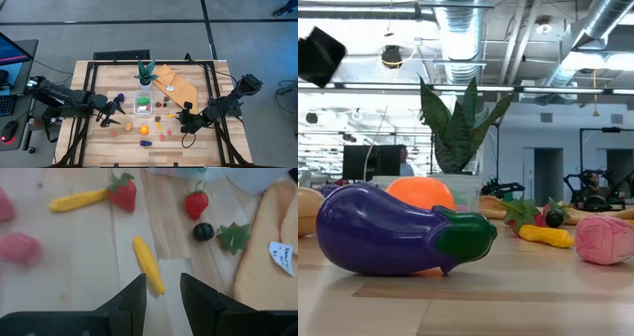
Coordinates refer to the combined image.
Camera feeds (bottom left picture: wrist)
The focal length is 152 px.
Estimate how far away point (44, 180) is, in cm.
17.1
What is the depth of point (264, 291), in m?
0.180
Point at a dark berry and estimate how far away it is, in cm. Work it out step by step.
Location: (204, 231)
Opposite edges: (193, 233), (213, 229)
Apparent size = √((213 − 193)² + (233 − 229)²) = 20 px
Actual size ≈ 2.5 cm
Depth = focal length × actual size ÷ apparent size = 152 × 2.5 ÷ 20 = 19.0 cm
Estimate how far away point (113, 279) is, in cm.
14.7
